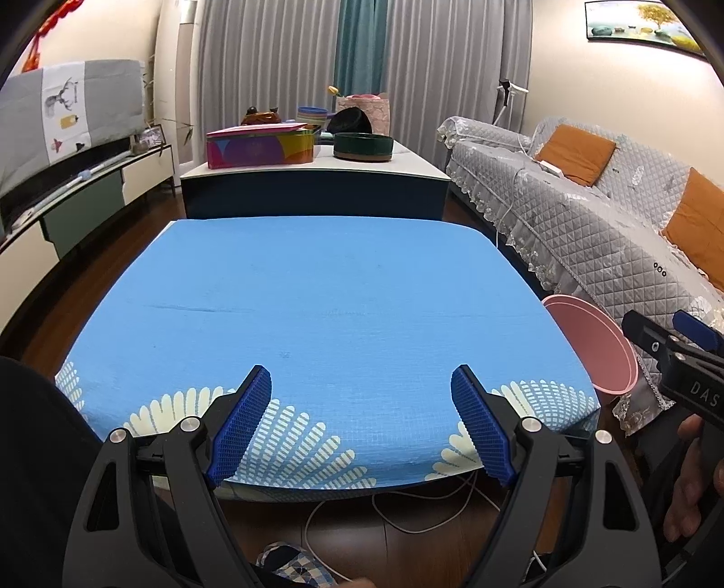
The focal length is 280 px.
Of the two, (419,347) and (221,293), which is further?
(221,293)

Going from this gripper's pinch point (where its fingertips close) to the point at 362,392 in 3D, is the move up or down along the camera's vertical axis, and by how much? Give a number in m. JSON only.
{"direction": "down", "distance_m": 0.055}

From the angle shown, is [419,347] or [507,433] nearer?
[507,433]

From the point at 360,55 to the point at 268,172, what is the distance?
6.392ft

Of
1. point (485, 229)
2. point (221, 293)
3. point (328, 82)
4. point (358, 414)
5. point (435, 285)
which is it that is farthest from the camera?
point (328, 82)

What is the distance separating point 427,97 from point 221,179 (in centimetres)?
212.3

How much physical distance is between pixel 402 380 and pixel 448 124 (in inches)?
78.25

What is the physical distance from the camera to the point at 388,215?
57.2 centimetres

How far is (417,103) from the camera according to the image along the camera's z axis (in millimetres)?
1890

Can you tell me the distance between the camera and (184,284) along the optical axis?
13.54 inches

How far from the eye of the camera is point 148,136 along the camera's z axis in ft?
3.854

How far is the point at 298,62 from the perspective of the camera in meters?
1.599

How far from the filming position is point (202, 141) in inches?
69.85

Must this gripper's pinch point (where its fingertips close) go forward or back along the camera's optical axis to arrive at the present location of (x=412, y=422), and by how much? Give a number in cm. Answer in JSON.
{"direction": "forward", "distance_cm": 9.1}

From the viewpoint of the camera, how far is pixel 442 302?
36.0 cm

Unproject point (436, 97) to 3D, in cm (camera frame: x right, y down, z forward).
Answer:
(61.8, -165.9, 184.8)

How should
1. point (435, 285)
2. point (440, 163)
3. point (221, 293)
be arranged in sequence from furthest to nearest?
point (440, 163) → point (435, 285) → point (221, 293)

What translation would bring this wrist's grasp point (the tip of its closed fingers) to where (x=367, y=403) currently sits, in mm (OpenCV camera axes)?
(4, 62, 105)

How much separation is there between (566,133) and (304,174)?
175.0 cm

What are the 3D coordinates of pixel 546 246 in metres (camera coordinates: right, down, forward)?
(0.672, -0.177, 0.846)

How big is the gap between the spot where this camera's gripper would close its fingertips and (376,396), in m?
0.127

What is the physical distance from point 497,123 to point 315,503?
2773mm

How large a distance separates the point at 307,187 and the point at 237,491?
518 mm

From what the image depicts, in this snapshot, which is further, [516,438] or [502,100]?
[502,100]

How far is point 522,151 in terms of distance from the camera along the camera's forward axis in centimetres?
159.8

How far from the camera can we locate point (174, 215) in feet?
4.536

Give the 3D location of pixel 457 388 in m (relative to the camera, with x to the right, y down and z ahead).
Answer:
(0.039, 0.039, 0.105)
